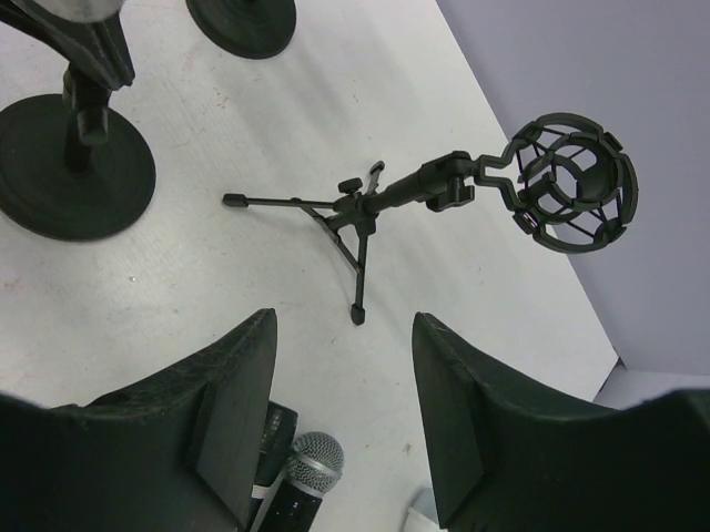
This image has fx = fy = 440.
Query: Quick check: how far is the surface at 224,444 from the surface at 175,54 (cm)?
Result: Approx. 40.6 centimetres.
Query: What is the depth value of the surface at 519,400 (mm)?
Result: Approx. 72 millimetres.
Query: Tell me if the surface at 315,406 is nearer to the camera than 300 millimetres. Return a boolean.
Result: False
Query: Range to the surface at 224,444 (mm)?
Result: Approx. 88 millimetres.
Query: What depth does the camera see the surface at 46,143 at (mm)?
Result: Approx. 325 millimetres.
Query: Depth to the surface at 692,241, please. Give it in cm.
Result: Approx. 52.7 centimetres.
